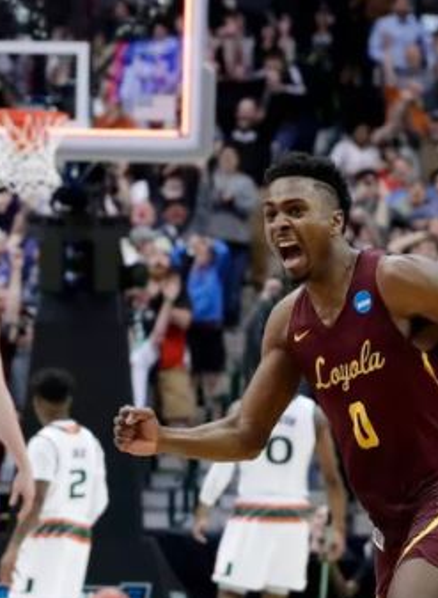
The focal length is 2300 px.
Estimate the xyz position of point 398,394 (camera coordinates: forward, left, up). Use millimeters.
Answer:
(6860, -534, -286)

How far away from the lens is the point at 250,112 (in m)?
22.6

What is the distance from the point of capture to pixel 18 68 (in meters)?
15.3

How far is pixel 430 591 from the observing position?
6603 mm

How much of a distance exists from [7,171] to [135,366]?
3.97 meters

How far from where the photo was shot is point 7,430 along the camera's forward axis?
34.0ft

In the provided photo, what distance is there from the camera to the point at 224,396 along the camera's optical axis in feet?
62.8

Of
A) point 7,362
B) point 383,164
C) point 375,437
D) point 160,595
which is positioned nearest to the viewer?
point 375,437

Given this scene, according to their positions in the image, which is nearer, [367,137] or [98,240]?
[98,240]

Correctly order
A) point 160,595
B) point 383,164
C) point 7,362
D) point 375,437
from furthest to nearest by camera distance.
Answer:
point 383,164
point 7,362
point 160,595
point 375,437

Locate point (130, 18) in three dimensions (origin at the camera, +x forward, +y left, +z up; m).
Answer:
(15.23, 0.59, 1.85)

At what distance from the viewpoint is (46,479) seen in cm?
1367

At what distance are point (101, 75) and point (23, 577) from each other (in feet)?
11.2

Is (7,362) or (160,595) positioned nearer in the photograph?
(160,595)

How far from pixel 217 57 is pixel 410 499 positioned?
1756 centimetres

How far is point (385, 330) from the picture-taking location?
6.89 metres

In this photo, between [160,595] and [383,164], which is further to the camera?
[383,164]

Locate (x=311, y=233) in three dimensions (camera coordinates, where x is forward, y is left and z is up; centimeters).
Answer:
(698, -28, 20)

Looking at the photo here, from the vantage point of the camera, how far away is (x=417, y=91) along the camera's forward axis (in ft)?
76.6

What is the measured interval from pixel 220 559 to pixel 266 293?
10.7 feet

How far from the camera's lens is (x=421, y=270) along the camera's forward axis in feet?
22.3

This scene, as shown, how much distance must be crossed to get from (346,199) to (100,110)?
26.3 feet

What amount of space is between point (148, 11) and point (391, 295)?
339 inches
